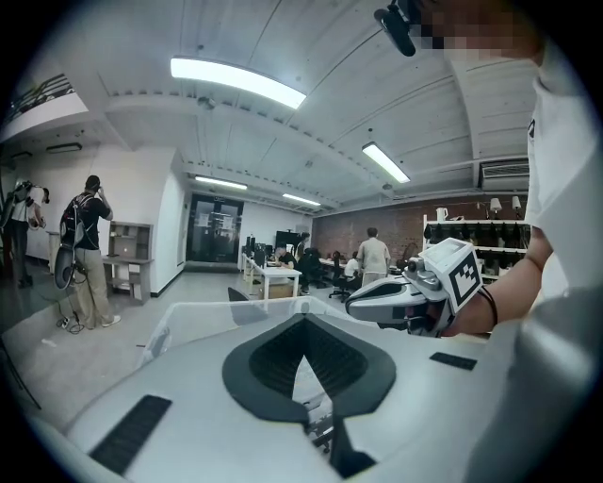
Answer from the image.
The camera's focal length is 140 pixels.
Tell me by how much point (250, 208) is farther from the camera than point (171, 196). 2.6 metres.
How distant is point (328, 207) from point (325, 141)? 3.1 metres.
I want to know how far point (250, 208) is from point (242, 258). 1.9 metres.
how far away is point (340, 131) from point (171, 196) 3.4 metres.
